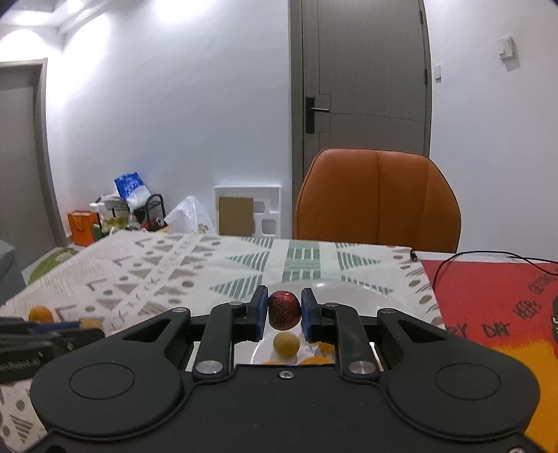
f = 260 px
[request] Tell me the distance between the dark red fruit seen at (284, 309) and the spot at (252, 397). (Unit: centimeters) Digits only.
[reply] 7.2
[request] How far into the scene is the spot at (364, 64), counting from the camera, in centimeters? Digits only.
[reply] 131.5
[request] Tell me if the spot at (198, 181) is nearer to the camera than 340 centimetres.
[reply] Yep
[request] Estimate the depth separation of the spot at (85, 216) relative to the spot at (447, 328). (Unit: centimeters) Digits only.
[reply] 163.7
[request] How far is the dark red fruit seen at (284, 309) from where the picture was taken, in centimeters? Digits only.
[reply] 11.8
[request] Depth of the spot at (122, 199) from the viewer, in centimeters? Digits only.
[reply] 169.7
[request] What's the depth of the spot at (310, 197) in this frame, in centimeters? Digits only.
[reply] 65.1
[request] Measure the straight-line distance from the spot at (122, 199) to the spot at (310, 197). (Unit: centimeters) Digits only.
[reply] 168.2
